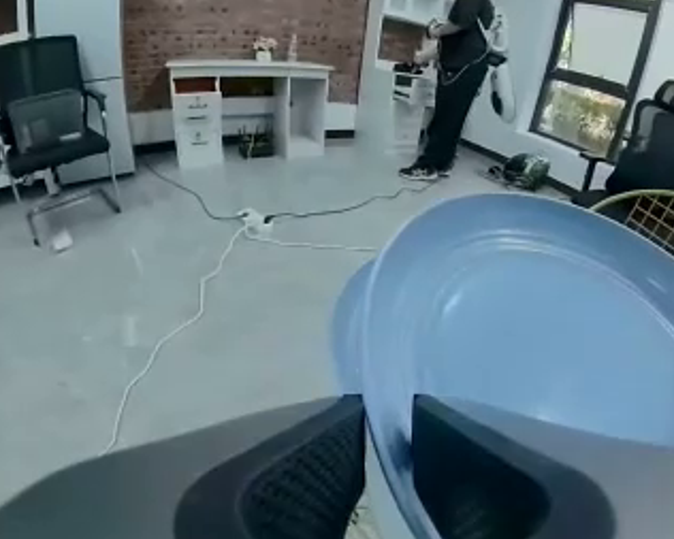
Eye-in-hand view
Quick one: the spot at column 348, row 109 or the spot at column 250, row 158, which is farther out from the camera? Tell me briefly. I think the spot at column 348, row 109.
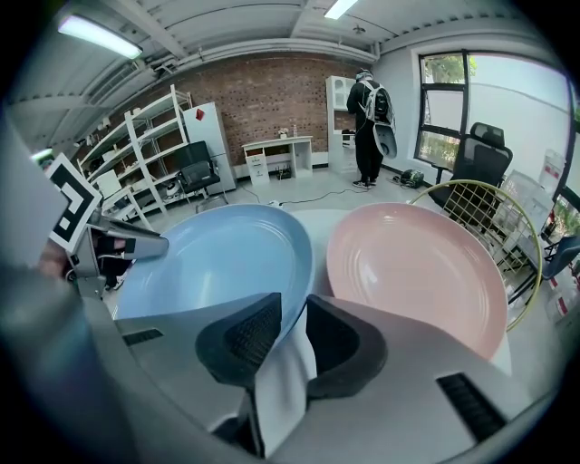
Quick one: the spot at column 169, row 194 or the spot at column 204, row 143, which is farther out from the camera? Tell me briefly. I think the spot at column 169, row 194.
